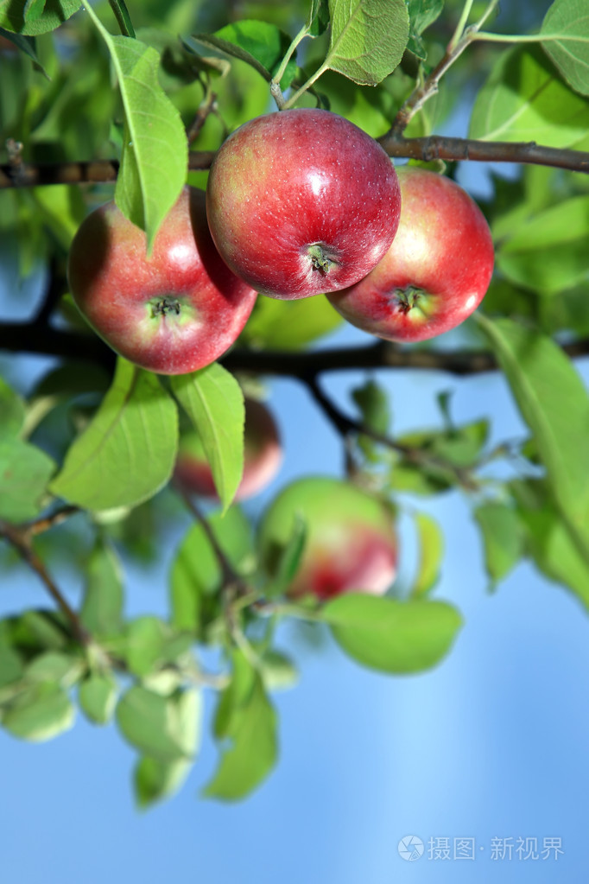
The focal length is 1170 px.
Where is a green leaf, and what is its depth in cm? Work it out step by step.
Location: (146, 136)
Endpoints: (89, 6), (149, 251)
Size in pixels = √((149 - 89)² + (251 - 6)²) = 252 px
Physical size ≈ 8.3 cm
Depth = focal length · physical size / size in pixels = 1170 · 8.3 / 252 = 38.5 cm
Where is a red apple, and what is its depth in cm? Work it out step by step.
Location: (302, 203)
Endpoints: (206, 196), (399, 208)
Size in pixels = √((399 - 206)² + (208 - 196)²) = 193 px
Physical size ≈ 6.7 cm
Depth = focal length · physical size / size in pixels = 1170 · 6.7 / 193 = 40.6 cm
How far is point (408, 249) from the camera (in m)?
0.45
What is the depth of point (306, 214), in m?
0.41
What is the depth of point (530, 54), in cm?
53.3
